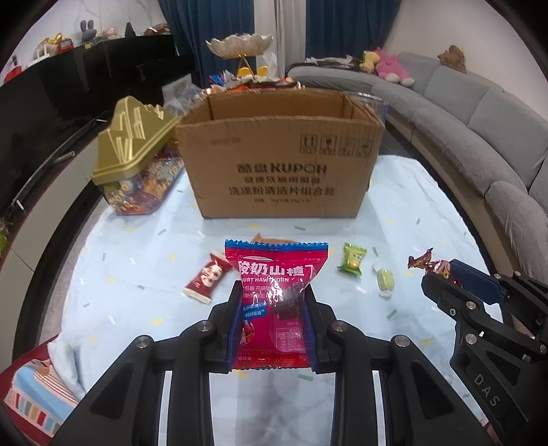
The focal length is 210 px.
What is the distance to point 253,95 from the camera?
11.15 inches

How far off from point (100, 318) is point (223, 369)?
26.1 centimetres

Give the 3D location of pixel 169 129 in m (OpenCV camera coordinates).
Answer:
(-0.189, -0.191, 0.323)

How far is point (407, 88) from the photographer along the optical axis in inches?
53.87

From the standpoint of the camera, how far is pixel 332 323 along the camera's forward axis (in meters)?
0.07

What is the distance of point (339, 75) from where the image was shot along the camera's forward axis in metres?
1.38

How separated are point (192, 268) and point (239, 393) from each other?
0.524 ft

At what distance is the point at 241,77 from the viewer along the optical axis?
0.77m

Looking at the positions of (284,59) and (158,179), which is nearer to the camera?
(158,179)

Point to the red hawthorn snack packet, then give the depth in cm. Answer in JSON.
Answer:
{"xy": [275, 273], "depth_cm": 10.7}

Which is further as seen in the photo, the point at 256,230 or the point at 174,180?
the point at 174,180

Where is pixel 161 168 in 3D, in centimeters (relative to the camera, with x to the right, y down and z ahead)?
(-19.5, -11.4, 32.5)

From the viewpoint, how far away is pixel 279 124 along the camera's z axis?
7.42 inches

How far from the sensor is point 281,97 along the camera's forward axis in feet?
0.94

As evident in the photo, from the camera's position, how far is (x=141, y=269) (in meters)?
0.25

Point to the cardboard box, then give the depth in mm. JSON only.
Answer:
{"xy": [284, 165], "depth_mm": 228}

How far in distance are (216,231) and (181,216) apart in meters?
0.07

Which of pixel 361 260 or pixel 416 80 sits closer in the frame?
pixel 361 260

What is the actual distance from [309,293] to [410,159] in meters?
0.50
